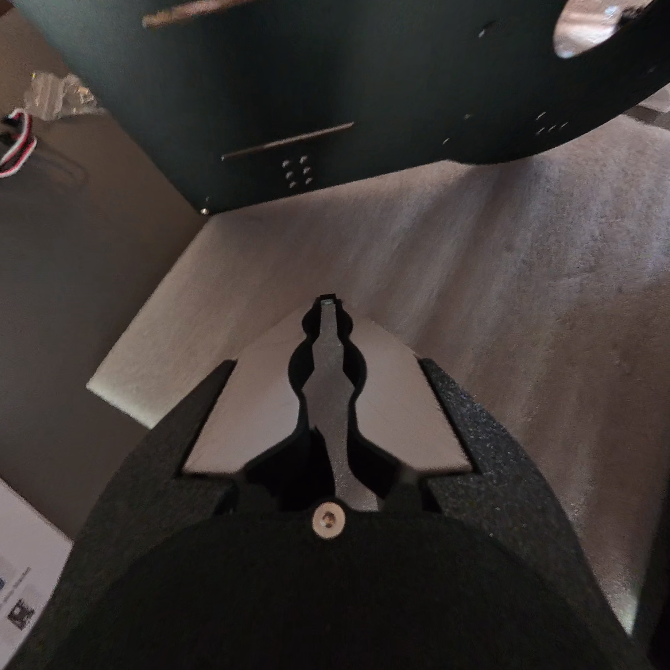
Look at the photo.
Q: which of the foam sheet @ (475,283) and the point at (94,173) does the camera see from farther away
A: The point at (94,173) sits farther back.
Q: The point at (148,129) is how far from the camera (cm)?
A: About 11.4 centimetres from the camera.
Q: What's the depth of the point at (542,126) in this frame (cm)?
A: Somewhere near 15.8 centimetres.
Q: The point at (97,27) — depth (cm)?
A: Roughly 8.3 centimetres from the viewpoint.
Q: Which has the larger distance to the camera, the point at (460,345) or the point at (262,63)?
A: The farther one is the point at (460,345).
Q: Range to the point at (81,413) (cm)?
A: I'd say 16.0 centimetres.
